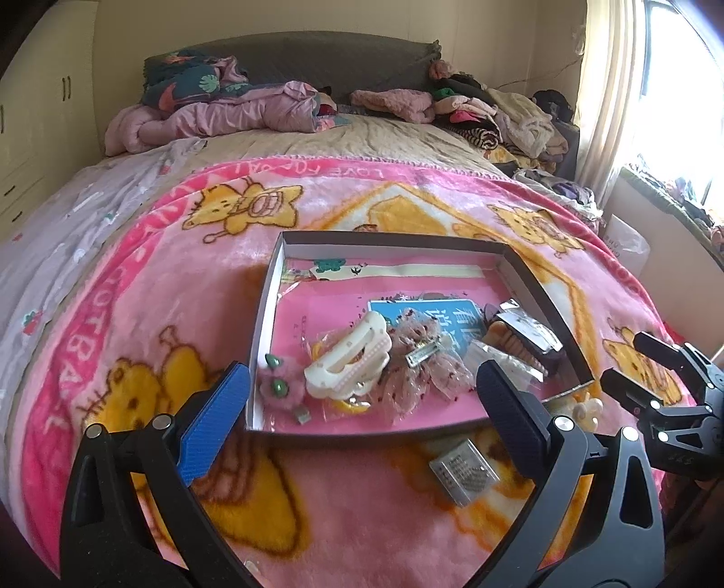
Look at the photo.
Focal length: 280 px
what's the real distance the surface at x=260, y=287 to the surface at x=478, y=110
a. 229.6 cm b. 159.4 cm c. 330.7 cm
b
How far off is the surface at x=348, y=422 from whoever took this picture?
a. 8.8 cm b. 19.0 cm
b
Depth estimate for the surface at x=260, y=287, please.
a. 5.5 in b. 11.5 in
b
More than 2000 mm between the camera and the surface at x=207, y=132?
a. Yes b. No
b
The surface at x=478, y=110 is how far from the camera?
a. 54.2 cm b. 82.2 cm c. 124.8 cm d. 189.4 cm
c
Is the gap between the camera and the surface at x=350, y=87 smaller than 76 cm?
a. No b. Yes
a
